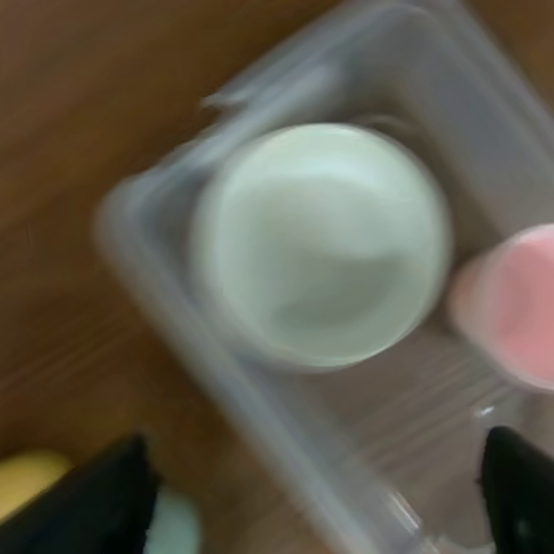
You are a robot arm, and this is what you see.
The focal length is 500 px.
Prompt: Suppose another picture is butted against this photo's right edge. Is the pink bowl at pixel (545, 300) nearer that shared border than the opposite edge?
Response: Yes.

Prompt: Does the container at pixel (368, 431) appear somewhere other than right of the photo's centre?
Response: No.

